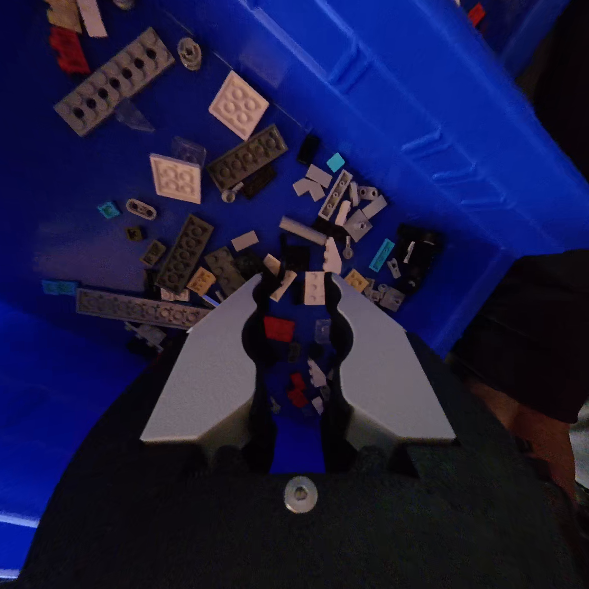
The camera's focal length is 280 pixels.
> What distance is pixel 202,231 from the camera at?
roughly 0.173 meters
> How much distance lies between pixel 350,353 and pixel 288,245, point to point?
roughly 0.109 meters
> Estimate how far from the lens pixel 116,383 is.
roughly 0.159 meters
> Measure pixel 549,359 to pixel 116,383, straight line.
roughly 0.261 meters
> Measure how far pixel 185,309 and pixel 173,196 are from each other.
roughly 0.068 meters
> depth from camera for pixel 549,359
roughly 0.169 meters
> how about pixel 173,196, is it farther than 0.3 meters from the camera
no
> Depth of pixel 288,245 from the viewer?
roughly 0.180 meters
